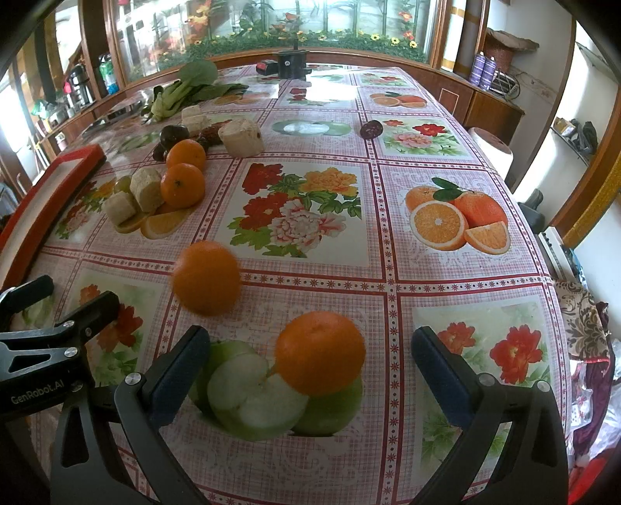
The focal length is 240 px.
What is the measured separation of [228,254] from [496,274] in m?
0.16

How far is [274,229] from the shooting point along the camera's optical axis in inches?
5.92

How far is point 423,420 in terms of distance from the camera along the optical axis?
3.29 inches

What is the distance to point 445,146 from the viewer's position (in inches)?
7.88

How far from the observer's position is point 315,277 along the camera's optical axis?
0.430ft

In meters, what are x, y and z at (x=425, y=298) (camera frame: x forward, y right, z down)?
(0.118, 0.064, 0.021)

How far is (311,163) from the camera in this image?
0.19 meters

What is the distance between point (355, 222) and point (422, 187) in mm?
69

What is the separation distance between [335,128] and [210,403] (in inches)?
10.33

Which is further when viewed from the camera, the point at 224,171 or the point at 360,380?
the point at 224,171

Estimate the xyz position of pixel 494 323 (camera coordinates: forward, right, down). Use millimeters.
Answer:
(103, 106, 36)

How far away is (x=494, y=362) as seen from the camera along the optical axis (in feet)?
0.30

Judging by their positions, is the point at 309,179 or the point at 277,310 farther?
the point at 309,179

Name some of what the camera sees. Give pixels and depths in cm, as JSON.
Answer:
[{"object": "lone date", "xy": [372, 129], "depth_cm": 20.6}]

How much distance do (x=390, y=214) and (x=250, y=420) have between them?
5.82 inches

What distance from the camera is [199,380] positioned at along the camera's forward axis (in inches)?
3.87

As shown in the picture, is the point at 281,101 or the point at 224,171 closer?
the point at 224,171

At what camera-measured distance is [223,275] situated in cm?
10.7
